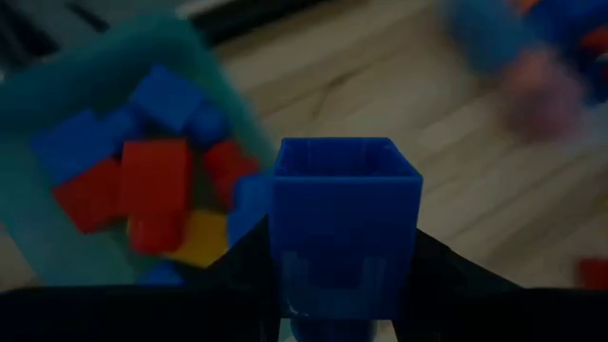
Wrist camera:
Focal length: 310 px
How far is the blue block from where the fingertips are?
Approximately 44 mm.
